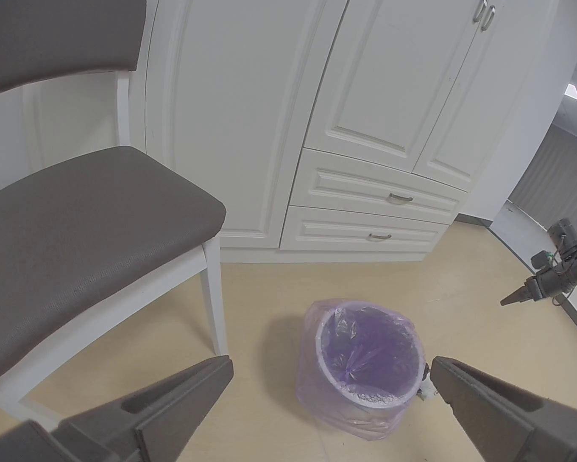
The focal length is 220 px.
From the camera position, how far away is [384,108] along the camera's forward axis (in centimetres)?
53.7

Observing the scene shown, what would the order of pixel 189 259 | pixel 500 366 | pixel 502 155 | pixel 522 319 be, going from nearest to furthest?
pixel 189 259 < pixel 500 366 < pixel 522 319 < pixel 502 155

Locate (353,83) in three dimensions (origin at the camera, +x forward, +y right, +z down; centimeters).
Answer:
(48.9, 15.0, -38.1)

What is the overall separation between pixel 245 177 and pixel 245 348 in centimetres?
46.6

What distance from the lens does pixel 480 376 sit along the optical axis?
4.6cm

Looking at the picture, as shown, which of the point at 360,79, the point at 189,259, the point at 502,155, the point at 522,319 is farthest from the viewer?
the point at 502,155

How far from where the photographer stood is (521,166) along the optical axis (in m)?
1.391

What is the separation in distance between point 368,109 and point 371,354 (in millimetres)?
634

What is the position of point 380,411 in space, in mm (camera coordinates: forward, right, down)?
(264, 139, 293)

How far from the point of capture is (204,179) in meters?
0.591

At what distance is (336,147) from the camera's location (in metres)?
0.592

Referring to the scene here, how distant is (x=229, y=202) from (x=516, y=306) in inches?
66.26

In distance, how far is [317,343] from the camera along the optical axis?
1.175 ft

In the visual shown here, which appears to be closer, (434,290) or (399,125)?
(399,125)

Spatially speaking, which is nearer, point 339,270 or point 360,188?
point 360,188

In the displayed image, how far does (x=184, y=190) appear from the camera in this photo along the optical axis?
302 millimetres

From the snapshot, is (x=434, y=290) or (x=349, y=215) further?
(x=434, y=290)

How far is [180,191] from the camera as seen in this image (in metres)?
0.298

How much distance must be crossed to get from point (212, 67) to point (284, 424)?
820 millimetres

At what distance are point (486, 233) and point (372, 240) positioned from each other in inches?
74.70

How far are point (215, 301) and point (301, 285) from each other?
1.479 feet

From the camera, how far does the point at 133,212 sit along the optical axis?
24.3 cm

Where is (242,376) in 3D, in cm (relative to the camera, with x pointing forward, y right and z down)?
(48.8, -12.9, 36.2)
